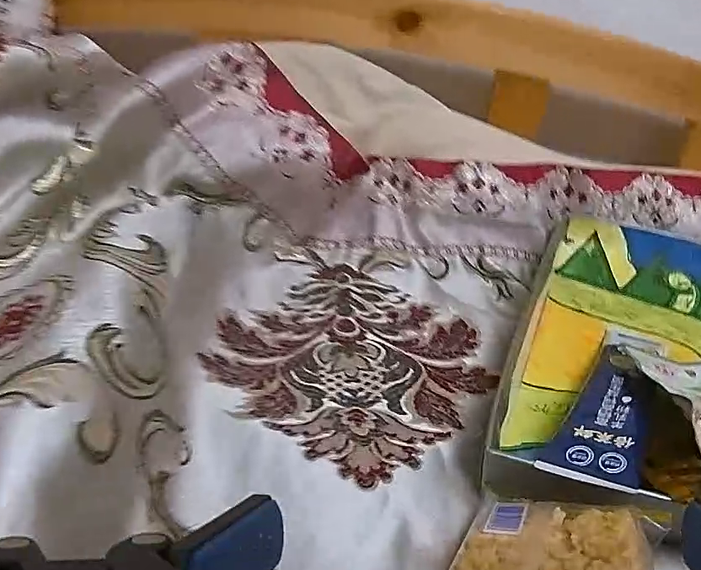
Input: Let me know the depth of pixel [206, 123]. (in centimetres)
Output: approximately 39.5 cm
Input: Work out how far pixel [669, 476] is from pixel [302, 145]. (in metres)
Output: approximately 0.290 m
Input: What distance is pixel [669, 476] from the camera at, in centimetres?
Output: approximately 23.5 cm
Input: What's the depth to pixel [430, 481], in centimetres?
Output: approximately 26.9 cm
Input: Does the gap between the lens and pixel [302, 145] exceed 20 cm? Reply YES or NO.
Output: YES
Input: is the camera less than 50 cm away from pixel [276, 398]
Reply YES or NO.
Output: YES
